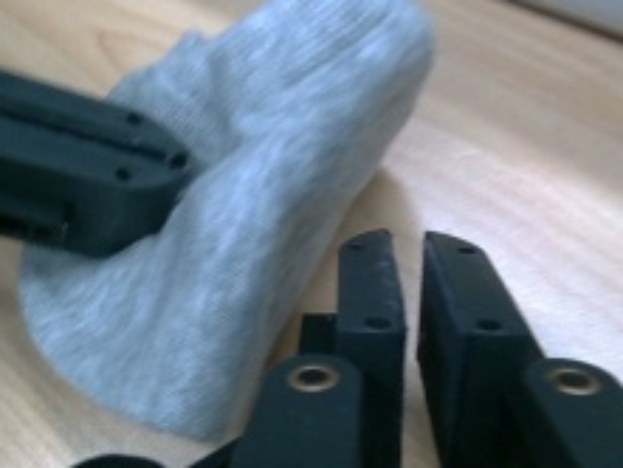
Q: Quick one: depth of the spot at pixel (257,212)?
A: about 9.5 cm
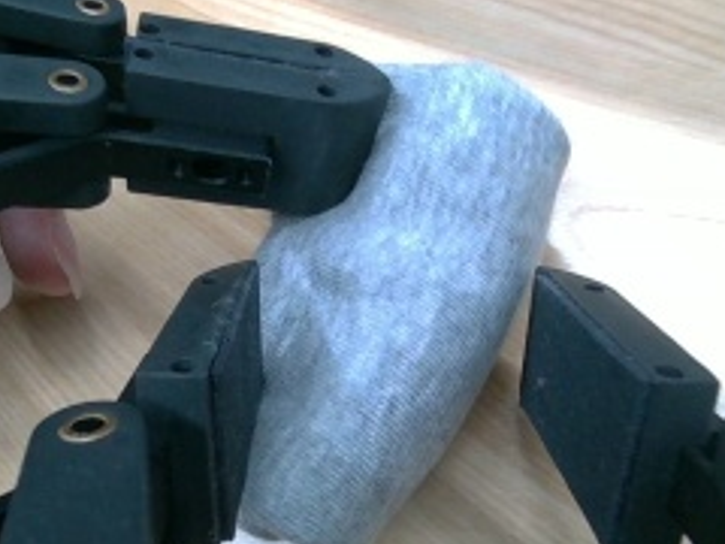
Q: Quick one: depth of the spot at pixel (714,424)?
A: about 7.1 cm
